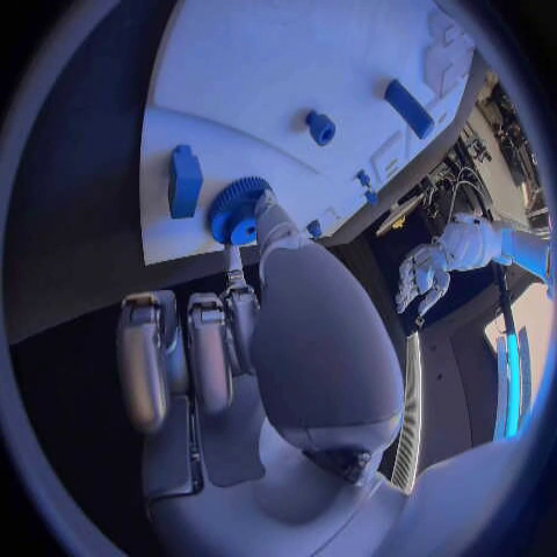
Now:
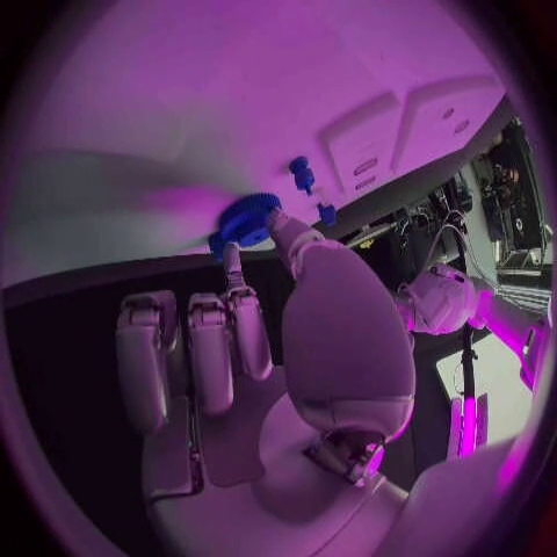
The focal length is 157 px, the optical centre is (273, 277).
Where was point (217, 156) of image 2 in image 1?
[336, 176]
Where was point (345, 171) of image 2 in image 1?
[381, 170]
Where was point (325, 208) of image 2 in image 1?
[372, 194]
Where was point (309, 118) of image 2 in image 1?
[368, 154]
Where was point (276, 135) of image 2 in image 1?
[357, 164]
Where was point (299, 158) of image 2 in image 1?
[362, 171]
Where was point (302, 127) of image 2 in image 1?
[366, 158]
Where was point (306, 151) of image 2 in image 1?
[365, 167]
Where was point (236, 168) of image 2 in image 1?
[339, 181]
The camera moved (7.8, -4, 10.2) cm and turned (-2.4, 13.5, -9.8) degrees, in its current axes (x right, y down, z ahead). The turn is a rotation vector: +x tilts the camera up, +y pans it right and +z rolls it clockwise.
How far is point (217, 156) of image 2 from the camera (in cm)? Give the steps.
Match in image 1: (336, 176)
Lens distortion: too large to triangulate
Depth ≈ 6.8 cm
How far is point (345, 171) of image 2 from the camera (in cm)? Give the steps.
Match in image 1: (381, 170)
Lens distortion: too large to triangulate
Depth ≈ 12.0 cm
